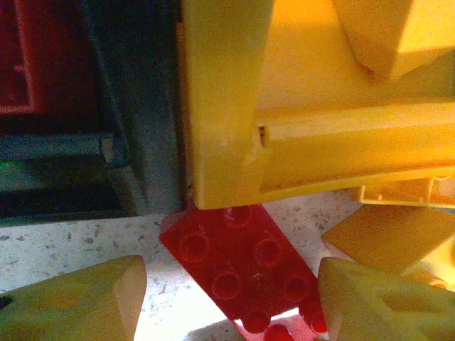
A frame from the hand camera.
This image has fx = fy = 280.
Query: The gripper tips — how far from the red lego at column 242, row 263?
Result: Approximately 0.8cm.
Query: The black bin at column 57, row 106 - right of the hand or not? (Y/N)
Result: N.
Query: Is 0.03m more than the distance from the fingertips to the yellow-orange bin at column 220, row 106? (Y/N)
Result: N.
